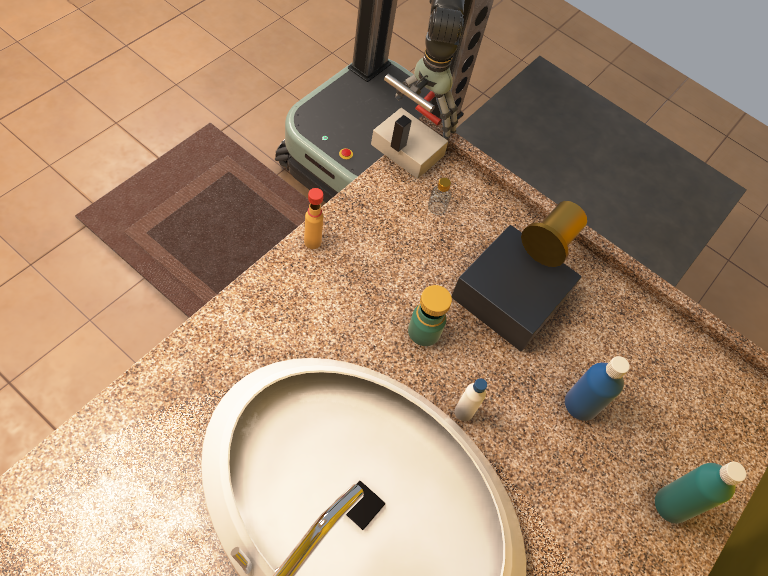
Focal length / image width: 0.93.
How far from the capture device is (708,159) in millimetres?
3047

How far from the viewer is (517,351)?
1.429 metres

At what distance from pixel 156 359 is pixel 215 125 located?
5.540 feet

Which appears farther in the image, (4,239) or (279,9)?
(279,9)

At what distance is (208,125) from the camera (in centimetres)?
278.6

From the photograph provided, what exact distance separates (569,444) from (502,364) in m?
0.194

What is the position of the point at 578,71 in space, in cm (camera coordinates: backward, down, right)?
(-322.4, -96.9, 87.1)

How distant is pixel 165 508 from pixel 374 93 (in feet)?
6.020

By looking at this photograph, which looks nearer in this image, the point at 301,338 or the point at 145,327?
the point at 301,338

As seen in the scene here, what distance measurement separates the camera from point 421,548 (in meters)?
1.206

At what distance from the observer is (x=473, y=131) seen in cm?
206.5

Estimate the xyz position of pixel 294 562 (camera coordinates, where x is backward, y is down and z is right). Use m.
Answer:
(-0.961, 0.366, -0.119)

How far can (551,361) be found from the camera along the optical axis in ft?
4.680

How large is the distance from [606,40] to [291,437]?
2.789m

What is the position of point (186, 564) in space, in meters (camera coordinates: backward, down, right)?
(-1.160, 0.445, -0.318)

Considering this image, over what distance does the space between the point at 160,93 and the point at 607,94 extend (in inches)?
74.79

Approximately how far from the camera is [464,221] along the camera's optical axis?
157.4cm

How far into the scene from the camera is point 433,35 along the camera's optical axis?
141.7 centimetres

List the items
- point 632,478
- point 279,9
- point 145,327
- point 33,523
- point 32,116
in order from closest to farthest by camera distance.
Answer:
point 33,523
point 632,478
point 145,327
point 32,116
point 279,9

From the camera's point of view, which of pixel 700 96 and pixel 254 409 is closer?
pixel 254 409

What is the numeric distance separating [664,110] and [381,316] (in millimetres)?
2289

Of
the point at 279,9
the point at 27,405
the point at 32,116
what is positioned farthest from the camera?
the point at 279,9

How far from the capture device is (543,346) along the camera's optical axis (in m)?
1.441
